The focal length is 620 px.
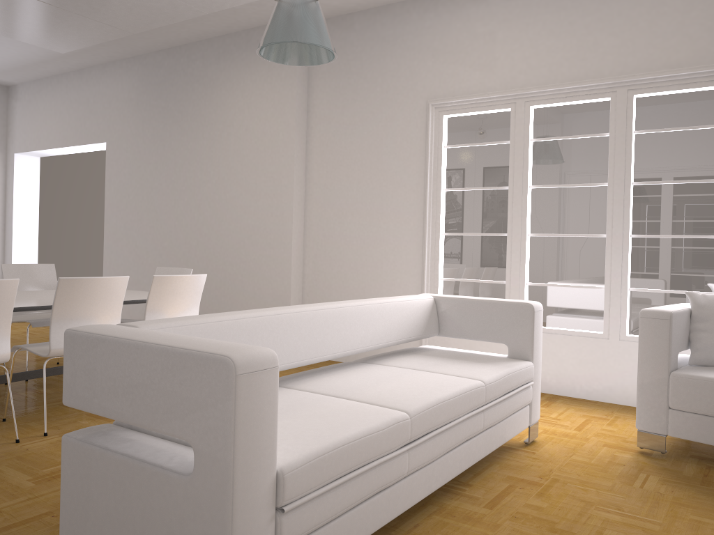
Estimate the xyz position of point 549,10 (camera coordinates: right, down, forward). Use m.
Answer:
(1.58, -2.00, 5.08)

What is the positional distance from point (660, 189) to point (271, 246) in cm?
371

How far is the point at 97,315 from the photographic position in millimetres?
3855

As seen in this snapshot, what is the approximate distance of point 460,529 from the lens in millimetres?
2534

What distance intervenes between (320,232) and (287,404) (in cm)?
405

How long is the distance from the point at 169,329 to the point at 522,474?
200 cm

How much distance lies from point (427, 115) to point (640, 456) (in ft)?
11.1

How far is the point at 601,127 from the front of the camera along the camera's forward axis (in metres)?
4.89

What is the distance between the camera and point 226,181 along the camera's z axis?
688 centimetres

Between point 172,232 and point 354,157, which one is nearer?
point 354,157

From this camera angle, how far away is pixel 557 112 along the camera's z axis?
5.08 meters

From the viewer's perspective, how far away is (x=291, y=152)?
20.9 feet

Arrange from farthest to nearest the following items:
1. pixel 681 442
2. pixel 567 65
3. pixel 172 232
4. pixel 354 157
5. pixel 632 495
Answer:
pixel 172 232 > pixel 354 157 > pixel 567 65 > pixel 681 442 > pixel 632 495

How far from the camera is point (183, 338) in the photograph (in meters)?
1.87

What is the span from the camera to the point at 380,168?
19.6 feet

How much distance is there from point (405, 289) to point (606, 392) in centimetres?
194

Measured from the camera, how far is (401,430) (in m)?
2.32

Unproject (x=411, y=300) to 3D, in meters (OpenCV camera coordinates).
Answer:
(0.33, 0.28, 3.74)

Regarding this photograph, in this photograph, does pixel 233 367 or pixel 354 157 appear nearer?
pixel 233 367

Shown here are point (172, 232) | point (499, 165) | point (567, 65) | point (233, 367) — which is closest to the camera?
point (233, 367)

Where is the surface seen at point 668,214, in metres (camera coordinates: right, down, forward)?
(2.32, -0.30, 4.62)

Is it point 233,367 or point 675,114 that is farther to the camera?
point 675,114

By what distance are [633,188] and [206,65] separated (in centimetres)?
480
